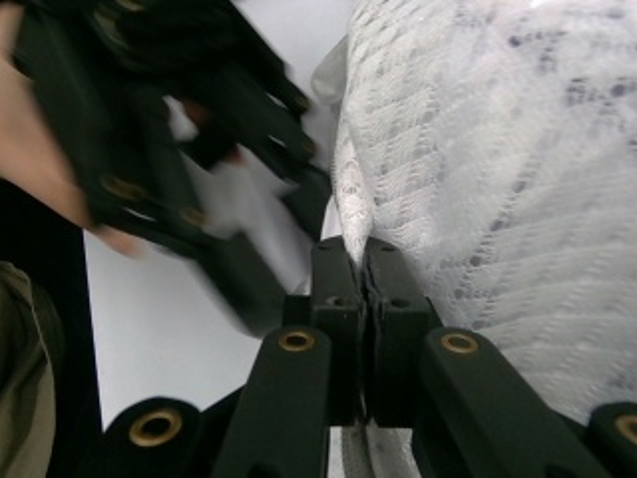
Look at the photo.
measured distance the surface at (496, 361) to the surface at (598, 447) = 16 mm.
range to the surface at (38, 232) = 373 mm.
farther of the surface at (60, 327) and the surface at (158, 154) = The surface at (60, 327).
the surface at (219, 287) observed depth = 136 mm.
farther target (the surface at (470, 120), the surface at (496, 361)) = The surface at (470, 120).
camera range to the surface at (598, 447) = 58 mm.
